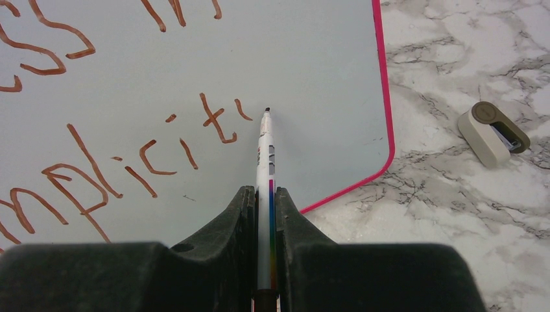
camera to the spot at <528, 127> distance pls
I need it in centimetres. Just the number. 30.8
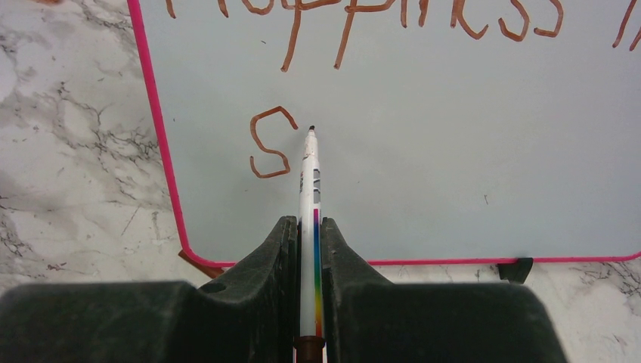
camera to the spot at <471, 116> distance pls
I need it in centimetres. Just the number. 21.6
